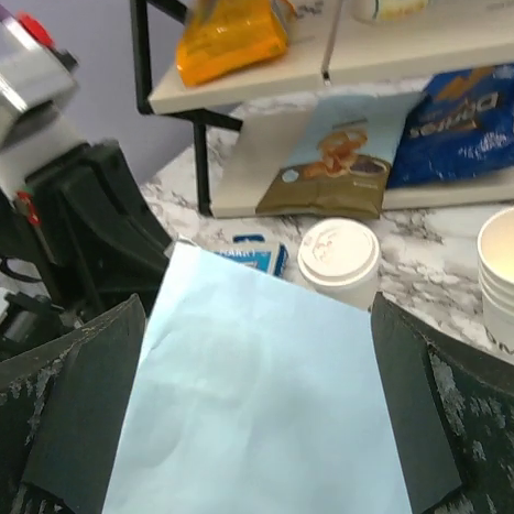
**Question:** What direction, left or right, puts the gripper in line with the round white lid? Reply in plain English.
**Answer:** Easy: right.

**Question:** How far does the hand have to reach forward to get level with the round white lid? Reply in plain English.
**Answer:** 21.6 cm.

